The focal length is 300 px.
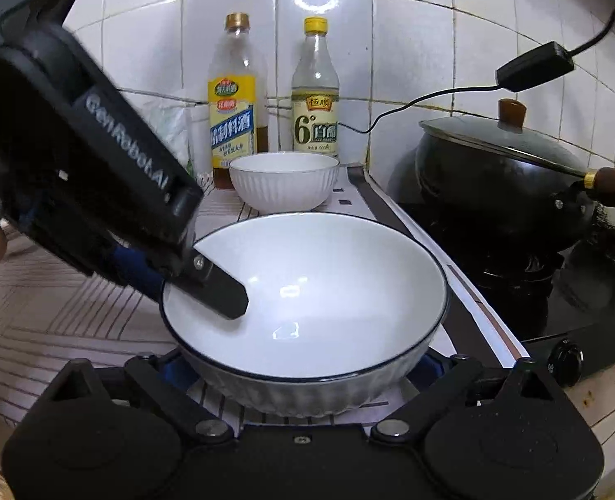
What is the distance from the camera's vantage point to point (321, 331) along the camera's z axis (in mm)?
153

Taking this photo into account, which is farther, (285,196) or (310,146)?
(310,146)

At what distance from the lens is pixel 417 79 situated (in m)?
0.445

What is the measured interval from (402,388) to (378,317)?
3.9cm

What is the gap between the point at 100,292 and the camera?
203 millimetres

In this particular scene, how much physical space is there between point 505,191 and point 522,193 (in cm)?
1.9

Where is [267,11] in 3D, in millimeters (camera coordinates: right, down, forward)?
(-61, -381, 379)

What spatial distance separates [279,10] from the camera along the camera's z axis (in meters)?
0.381

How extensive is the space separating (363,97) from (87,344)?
0.491 meters

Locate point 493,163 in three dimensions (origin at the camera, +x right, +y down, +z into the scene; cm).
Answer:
(18.6, -9.0, 26.2)

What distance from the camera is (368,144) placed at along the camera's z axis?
1.620 feet

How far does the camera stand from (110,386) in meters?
0.072

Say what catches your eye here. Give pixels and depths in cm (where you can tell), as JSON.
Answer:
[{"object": "black lidded wok", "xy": [499, 182], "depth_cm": 26.5}, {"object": "cable", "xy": [535, 66]}]

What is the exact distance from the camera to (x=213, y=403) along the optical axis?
0.117 meters

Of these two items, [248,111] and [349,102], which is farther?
[349,102]

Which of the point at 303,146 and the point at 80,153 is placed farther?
the point at 303,146

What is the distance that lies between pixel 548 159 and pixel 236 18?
0.417m

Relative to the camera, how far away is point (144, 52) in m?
0.383
